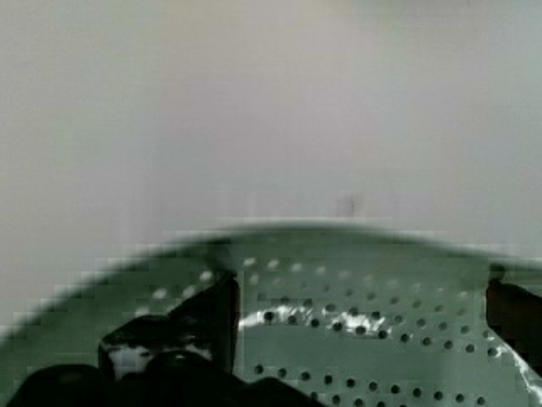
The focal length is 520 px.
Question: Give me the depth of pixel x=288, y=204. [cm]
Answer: Around 19.2 cm.

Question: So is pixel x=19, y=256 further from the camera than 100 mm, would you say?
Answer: yes

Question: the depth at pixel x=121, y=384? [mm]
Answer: Roughly 102 mm.

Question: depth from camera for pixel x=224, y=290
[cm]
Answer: About 14.2 cm from the camera.

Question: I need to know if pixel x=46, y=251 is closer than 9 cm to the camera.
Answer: no

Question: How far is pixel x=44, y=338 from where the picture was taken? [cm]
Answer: It's 19.9 cm away.

